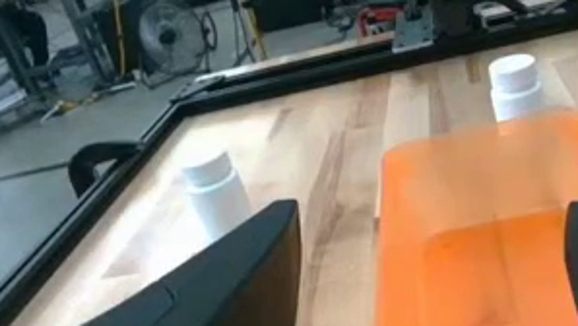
Is point <410, 121> or is point <344, 200> the farther one from the camera?
a) point <410, 121>
b) point <344, 200>
Answer:
a)
Is point <4, 86> or is the basket at pixel <499, 257> the farther one from the camera?
a) the basket at pixel <499, 257>
b) point <4, 86>
Answer:
b)
Is point <456, 30> or is point <355, 264> the farther one from the camera?
a) point <355, 264>
b) point <456, 30>
Answer:
b)
I'd like to know the distance between the basket at pixel <499, 257> and point <456, 30>.
a) 404 millimeters
b) 275 millimeters
c) 873 millimeters
d) 594 millimeters
Answer:
a)
